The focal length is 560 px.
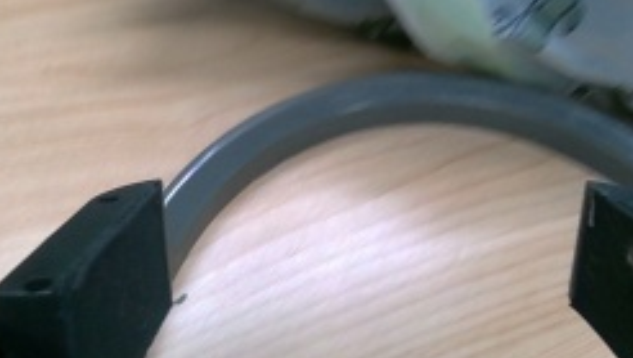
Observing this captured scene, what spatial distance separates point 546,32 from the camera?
20.5 centimetres

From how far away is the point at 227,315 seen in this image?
190 mm

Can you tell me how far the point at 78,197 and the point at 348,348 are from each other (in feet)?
0.372

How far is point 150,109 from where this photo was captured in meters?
0.235

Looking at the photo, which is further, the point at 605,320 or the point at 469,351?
the point at 469,351

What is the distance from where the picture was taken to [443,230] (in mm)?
219

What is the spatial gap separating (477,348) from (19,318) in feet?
0.535

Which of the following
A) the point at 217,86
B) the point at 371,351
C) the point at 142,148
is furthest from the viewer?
the point at 217,86

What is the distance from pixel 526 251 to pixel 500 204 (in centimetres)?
2.2

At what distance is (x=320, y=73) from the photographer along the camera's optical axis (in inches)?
10.17

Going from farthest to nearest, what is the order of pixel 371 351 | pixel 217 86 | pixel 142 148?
pixel 217 86
pixel 142 148
pixel 371 351

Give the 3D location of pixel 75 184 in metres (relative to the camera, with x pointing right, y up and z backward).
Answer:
(-0.091, -0.002, -0.211)

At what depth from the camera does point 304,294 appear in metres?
0.197

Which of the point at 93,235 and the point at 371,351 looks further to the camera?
the point at 371,351

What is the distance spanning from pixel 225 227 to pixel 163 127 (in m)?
0.054

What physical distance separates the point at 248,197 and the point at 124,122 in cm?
6.2

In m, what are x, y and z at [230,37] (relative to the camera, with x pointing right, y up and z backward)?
(-0.041, 0.067, -0.266)

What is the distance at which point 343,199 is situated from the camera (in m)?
0.221

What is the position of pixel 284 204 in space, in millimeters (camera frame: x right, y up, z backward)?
(-12, -10, -217)

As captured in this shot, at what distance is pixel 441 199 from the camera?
0.744 ft

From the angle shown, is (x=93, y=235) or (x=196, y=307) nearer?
(x=93, y=235)

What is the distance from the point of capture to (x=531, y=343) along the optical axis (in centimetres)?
19.7

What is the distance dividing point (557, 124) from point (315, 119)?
0.104 metres
